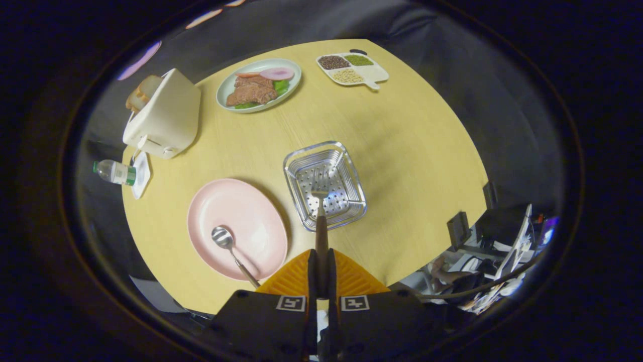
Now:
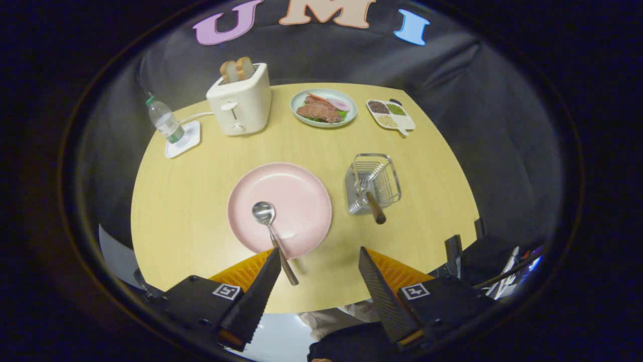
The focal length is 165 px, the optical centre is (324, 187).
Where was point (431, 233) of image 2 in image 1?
[428, 216]
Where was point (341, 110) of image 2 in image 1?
[280, 80]
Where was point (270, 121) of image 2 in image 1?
[203, 125]
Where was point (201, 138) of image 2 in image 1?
[151, 168]
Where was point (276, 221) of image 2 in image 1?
[238, 242]
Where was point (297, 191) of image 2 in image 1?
[246, 206]
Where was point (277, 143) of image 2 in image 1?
[213, 149]
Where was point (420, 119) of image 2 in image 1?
[394, 67]
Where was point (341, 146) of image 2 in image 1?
[286, 127]
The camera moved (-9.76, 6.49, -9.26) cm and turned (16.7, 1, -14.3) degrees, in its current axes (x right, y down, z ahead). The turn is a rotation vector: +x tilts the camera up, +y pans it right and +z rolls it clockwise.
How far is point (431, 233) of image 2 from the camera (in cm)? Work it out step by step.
Same point in image 1: (428, 216)
Lens distortion: too large to triangulate
Estimated depth: about 34.1 cm
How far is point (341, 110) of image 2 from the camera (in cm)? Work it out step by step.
Same point in image 1: (280, 80)
Lens distortion: too large to triangulate
Estimated depth: about 44.4 cm
